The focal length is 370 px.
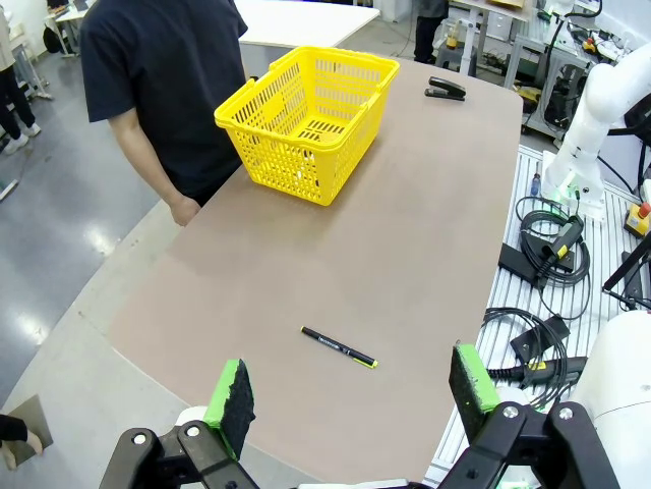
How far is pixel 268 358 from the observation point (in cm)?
56.3

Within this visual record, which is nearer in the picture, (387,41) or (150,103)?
(150,103)

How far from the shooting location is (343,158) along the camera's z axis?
65.8 cm

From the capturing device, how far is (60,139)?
2608 mm

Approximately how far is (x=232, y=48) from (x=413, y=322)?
74.2cm

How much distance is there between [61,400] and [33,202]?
5.414ft

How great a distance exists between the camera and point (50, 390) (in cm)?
133.6

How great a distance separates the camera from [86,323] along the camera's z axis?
1.557 metres

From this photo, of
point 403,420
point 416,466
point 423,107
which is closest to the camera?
point 416,466

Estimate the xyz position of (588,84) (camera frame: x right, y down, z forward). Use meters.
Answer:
(0.682, -0.422, 0.705)

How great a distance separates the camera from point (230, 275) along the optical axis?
655 mm

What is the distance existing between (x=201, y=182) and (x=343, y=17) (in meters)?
1.107

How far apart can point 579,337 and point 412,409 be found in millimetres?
493

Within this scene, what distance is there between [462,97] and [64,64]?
539.3 centimetres

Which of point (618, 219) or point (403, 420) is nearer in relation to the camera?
point (403, 420)

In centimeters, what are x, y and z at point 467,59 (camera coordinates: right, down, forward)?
(97.6, -128.0, 214.7)

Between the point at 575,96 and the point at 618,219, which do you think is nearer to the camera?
the point at 618,219

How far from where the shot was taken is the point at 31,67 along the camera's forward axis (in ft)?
9.625

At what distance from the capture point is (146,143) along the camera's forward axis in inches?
30.01

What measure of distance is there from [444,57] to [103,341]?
275.9cm

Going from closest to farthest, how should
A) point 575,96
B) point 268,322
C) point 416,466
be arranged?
point 416,466 < point 268,322 < point 575,96

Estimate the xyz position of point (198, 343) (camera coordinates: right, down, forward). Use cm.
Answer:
(-20.9, 16.0, 58.0)

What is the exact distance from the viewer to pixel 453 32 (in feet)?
7.328
